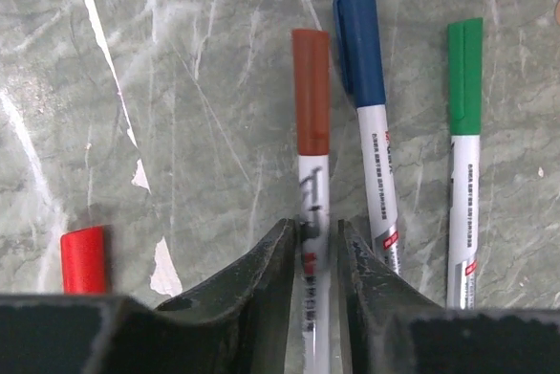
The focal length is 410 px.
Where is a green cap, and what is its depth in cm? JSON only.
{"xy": [465, 33], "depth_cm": 14.2}
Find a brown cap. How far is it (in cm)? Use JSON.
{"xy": [311, 41], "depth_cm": 13.4}
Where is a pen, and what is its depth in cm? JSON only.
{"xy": [354, 3], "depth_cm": 13.7}
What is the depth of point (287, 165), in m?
0.151
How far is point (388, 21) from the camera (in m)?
0.149
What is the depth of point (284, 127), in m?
0.149
